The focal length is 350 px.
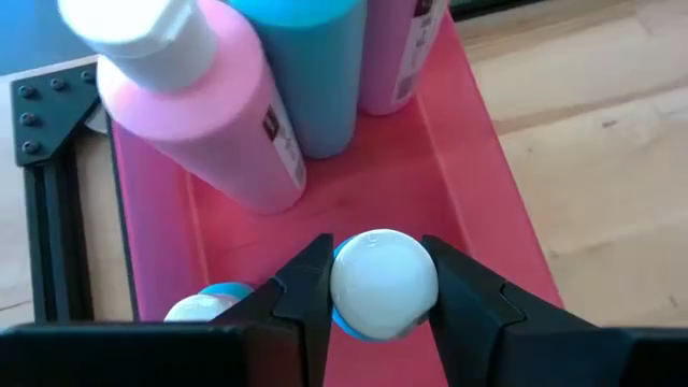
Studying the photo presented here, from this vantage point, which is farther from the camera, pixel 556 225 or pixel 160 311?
pixel 556 225

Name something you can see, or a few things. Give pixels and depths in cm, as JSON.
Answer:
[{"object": "pink tray", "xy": [452, 140], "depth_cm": 22.5}, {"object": "pink bottle", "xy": [214, 118], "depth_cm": 9.8}, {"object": "small paint pot", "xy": [382, 285], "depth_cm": 8.6}, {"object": "teal bottle", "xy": [311, 65], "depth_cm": 12.5}]

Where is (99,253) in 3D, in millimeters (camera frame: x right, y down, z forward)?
(-161, 37, 225)

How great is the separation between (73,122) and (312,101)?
0.572ft

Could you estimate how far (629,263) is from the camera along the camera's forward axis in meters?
0.222

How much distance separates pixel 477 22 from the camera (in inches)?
10.23

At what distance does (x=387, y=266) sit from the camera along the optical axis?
3.41 inches

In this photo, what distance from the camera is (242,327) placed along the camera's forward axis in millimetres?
36

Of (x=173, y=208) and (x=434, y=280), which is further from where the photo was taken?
(x=173, y=208)

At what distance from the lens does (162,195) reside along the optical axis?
200 millimetres

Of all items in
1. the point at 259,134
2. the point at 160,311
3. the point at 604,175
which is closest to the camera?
the point at 259,134

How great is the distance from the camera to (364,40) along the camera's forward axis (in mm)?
159

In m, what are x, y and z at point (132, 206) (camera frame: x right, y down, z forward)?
(-0.103, 0.005, 0.166)

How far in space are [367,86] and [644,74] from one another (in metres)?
0.213

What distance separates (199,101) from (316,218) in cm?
13.9

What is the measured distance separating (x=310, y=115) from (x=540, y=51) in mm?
196

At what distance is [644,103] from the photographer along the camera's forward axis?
0.246 metres

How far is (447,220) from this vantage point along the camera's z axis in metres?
0.228
